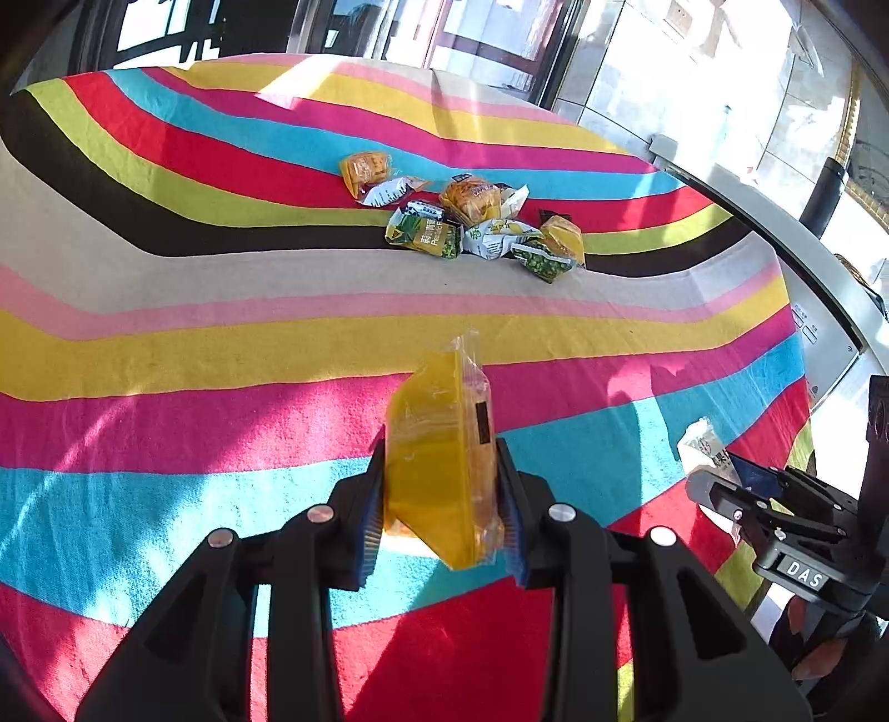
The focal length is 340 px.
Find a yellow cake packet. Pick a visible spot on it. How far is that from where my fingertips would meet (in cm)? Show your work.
Where the fingertips would meet: at (442, 454), depth ≈ 13.1 cm
Yellow cake packet: at (442, 461), depth ≈ 9.6 cm
Forward = object depth - fingertip depth = 9.6 - 13.1 = -3.5 cm
Right of the fingertips ≈ 0.0 cm
Down from the fingertips ≈ -0.7 cm
Distance = √(forward² + right² + down²) = √((-3.5)² + 0.0² + (-0.7)²) = 3.6 cm
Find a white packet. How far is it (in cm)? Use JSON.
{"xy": [702, 450], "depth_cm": 15.0}
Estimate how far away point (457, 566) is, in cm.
8.6
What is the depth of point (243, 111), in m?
0.258
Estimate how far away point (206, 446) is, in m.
0.115
